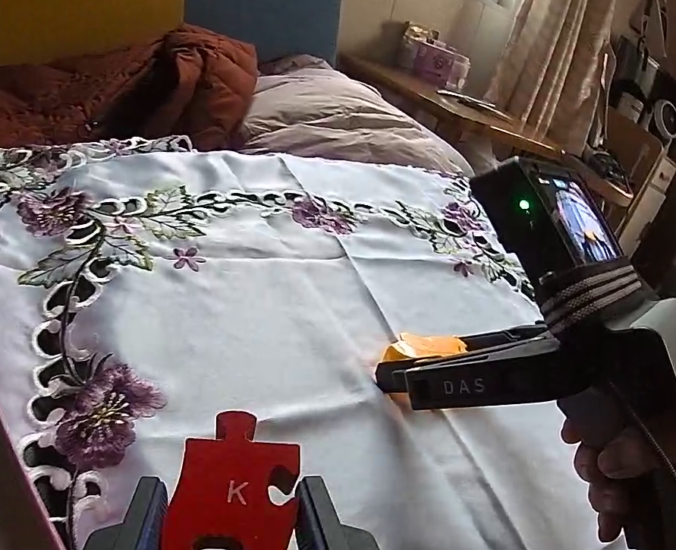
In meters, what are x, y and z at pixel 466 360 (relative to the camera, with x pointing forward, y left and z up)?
(0.200, -0.058, -0.035)

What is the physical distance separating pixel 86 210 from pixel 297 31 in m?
0.834

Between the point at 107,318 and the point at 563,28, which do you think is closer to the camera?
the point at 107,318

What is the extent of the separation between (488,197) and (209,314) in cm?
17.9

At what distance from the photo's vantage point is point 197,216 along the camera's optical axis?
1.220 ft

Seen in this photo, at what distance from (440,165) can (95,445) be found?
27.02 inches

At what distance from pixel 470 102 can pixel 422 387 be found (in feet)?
3.993

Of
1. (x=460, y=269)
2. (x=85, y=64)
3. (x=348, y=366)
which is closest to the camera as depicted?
(x=348, y=366)

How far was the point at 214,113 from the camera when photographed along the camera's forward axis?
66.4 cm

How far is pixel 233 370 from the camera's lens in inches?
9.86

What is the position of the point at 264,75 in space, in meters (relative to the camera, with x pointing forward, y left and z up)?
(0.920, 0.133, 0.426)

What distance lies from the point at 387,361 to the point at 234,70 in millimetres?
614

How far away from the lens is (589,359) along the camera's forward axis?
16.6 cm

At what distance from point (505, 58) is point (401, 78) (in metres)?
0.589

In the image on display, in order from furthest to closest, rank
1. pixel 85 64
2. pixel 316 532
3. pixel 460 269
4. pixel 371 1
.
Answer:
pixel 371 1
pixel 85 64
pixel 460 269
pixel 316 532

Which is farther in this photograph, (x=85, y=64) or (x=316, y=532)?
(x=85, y=64)

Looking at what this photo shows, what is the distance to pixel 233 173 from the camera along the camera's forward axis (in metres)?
0.458

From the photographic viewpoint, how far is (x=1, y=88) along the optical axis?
0.593 metres

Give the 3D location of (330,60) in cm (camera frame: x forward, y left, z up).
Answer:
(105.5, -0.7, 52.2)

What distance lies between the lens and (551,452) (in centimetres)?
28.5

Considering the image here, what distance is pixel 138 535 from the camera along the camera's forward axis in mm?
78

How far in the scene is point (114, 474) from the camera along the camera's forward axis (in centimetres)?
17.3

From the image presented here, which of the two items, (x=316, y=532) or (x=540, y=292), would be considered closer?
(x=316, y=532)
